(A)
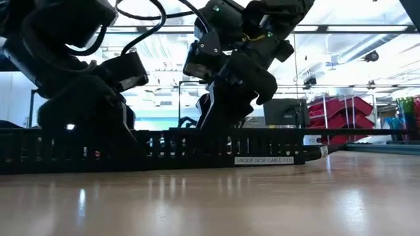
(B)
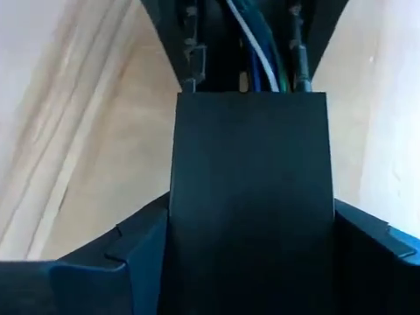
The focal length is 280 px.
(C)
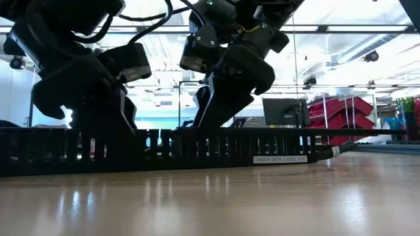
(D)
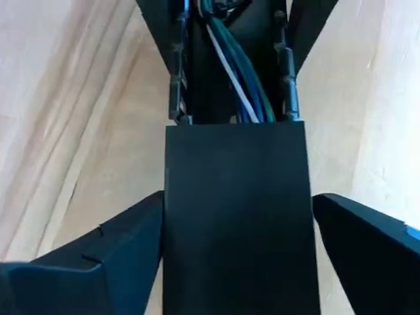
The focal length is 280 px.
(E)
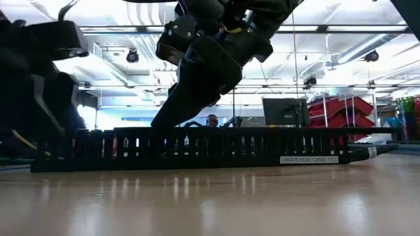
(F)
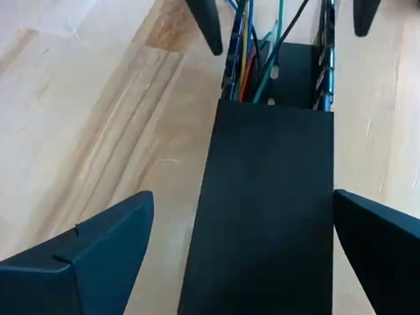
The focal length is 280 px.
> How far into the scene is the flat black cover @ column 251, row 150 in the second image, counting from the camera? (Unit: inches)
Depth: 3.4 in.
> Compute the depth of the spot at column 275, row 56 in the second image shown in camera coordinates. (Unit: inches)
About 4.0 in.
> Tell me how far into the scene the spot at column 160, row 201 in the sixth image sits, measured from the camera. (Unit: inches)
Maybe 6.3 in.
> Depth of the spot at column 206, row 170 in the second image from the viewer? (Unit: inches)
It's 3.4 in away.
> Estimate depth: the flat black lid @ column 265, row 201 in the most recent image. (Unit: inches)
It's 3.9 in away.
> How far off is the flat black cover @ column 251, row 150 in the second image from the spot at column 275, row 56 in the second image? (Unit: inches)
They're about 1.6 in apart.
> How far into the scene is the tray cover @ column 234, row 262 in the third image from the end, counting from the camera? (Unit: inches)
Roughly 3.4 in.
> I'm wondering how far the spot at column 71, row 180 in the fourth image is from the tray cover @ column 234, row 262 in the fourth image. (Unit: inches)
Somewhere around 4.3 in.
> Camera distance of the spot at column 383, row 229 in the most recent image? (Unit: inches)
The camera is 3.0 in from the spot at column 383, row 229 in the most recent image.
